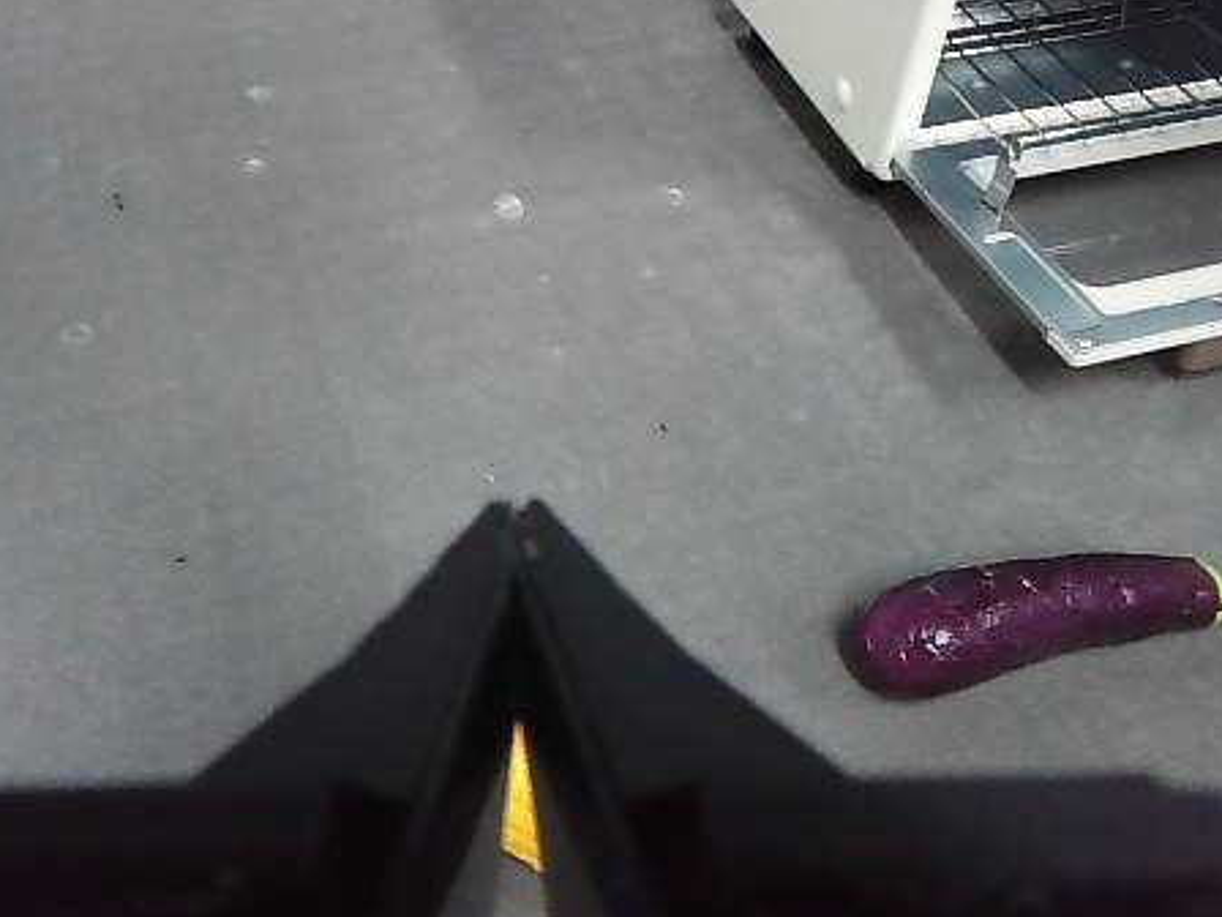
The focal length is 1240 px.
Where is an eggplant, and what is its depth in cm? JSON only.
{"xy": [958, 629], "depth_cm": 45.2}
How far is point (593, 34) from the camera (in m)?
0.80
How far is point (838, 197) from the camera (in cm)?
68.6
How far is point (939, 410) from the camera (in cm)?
57.4
